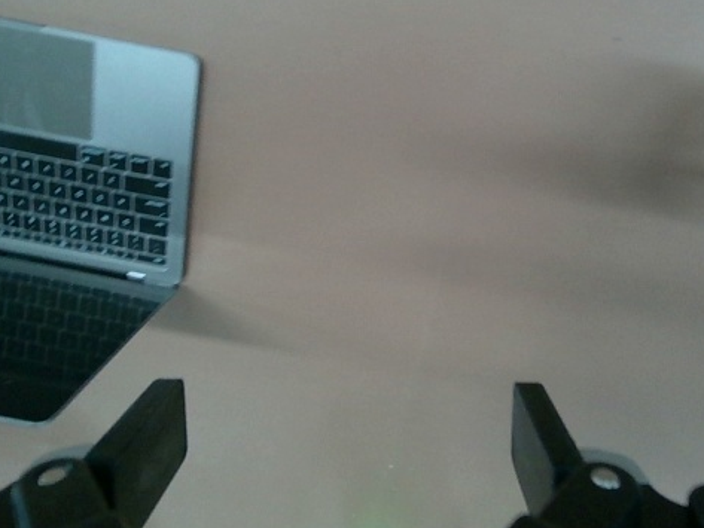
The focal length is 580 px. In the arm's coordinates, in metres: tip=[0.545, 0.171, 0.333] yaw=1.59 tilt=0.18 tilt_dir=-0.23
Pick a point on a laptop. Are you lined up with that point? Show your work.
Laptop: at (52, 133)
Spot straight below the gripper: (392, 144)
Error right in the image ≈ -0.286 m
Error up in the image ≈ 0.012 m
Image right, in the arm's axes = (cos(yaw), sin(yaw)) = (cos(1.59), sin(1.59)) = (-0.019, 1.000)
Image up, in the arm's axes = (-sin(yaw), cos(yaw)) = (-1.000, -0.019)
Move = error right × image right + error up × image up = -0.286 × (-0.019, 1.000) + 0.012 × (-1.000, -0.019) = (-0.007, -0.286) m
New position = tip + move = (0.545, 0.171) + (-0.007, -0.286) = (0.538, -0.115) m
Distance to move = √((-0.007)² + (-0.286)²) = 0.286 m
Lined up (within 0.02 m)? 0.286 ≥ 0.02, so no
